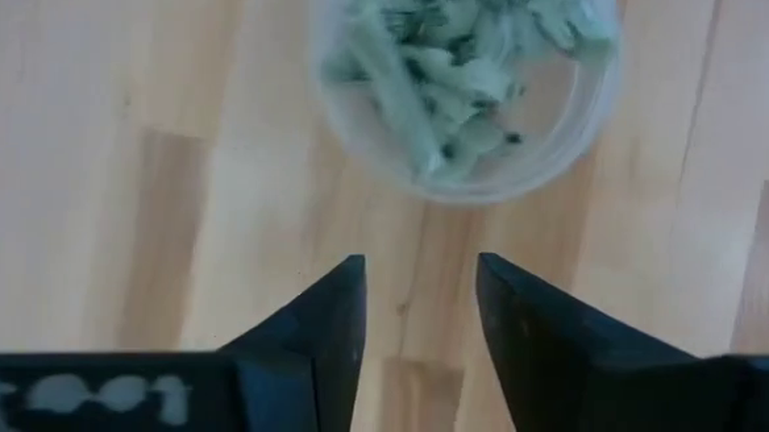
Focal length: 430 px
The remaining forward travel before the fingers are even with the pale green sachet at [374, 49] is 0.05 m.
The planar move that aligns the end effector with the pale green sachet at [374, 49] is 0.01 m to the left and 0.05 m up.
